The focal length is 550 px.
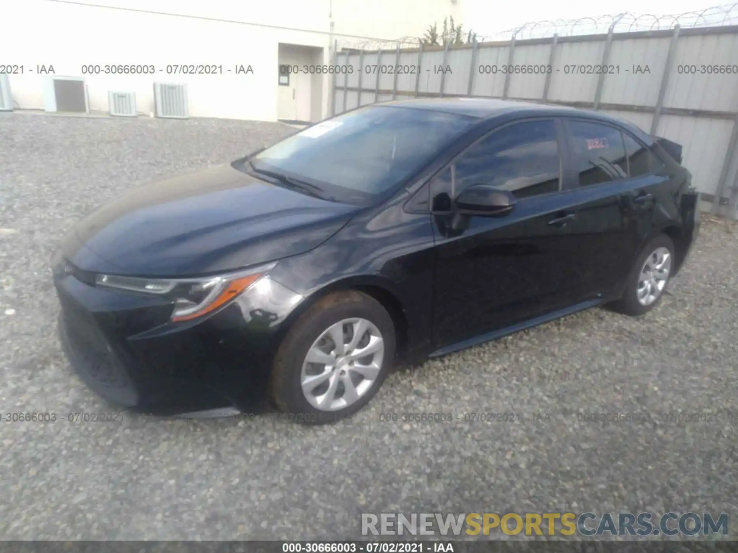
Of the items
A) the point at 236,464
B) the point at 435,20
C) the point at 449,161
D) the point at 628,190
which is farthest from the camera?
the point at 435,20

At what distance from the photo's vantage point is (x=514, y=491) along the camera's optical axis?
2.51m

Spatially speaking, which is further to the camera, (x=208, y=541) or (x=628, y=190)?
(x=628, y=190)

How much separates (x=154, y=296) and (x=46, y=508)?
3.07ft

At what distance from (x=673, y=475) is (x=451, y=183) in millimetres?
1843

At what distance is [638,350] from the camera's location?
3.90 metres

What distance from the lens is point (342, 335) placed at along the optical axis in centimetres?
271

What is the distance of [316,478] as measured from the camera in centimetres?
248

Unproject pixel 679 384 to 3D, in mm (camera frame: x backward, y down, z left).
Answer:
(-3503, 689, -1986)

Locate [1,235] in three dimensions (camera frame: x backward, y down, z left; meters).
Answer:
(-5.13, -0.38, 3.42)

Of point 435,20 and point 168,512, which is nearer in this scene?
point 168,512

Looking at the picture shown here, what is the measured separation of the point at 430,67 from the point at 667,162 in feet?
32.8

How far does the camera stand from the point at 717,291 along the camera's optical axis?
5.18 metres

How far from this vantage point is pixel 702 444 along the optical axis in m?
2.93

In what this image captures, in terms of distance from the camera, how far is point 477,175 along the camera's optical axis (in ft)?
10.3

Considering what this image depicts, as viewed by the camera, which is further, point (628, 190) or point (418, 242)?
point (628, 190)

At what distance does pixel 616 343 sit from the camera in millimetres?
3983

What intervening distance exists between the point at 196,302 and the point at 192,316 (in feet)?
0.21

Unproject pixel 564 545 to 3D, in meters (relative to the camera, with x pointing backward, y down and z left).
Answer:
(-2.26, 1.11, -0.80)

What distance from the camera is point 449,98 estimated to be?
4.02 metres

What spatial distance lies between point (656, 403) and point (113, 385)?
3.00 meters

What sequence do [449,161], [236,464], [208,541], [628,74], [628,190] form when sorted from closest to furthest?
[208,541], [236,464], [449,161], [628,190], [628,74]

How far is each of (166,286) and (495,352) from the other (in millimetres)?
2220
